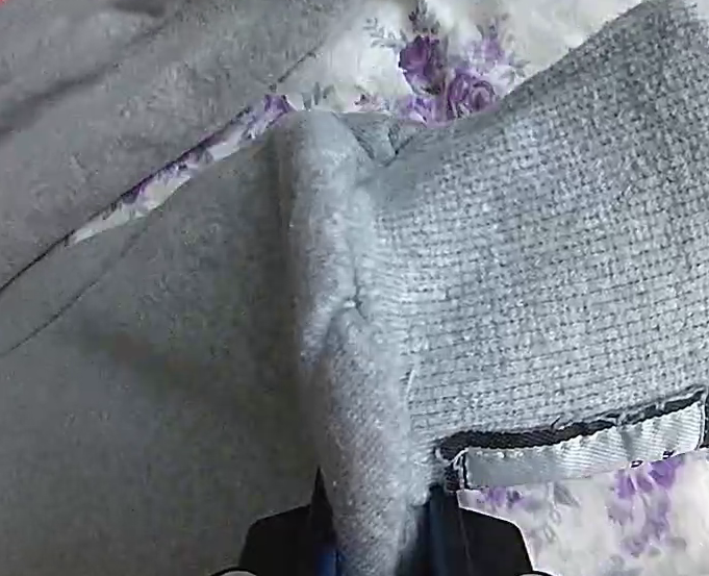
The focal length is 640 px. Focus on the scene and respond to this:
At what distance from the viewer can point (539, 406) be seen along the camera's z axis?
0.102 m

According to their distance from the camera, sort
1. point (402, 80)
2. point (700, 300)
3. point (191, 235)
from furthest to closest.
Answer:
point (402, 80)
point (191, 235)
point (700, 300)

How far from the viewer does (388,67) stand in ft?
0.624

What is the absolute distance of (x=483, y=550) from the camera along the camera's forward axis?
0.085m

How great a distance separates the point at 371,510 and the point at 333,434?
0.53 inches

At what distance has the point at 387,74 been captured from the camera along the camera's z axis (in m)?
0.190

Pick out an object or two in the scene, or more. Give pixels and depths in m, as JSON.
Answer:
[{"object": "cuff", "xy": [590, 242], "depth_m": 0.102}]

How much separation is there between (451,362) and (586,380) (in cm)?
2.3

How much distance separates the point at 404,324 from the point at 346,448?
2.2 cm

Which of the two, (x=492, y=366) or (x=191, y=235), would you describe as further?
(x=191, y=235)

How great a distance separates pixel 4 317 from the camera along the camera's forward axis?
7.81 inches

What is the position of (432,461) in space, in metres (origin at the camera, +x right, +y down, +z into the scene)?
(0.013, 0.028, 0.102)

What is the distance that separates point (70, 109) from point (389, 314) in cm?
14.9

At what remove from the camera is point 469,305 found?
105mm

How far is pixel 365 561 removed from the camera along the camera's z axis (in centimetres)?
9.5

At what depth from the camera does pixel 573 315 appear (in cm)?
10.2

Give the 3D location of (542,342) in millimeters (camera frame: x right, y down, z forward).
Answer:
(31, 9, 102)

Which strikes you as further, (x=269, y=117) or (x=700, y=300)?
(x=269, y=117)
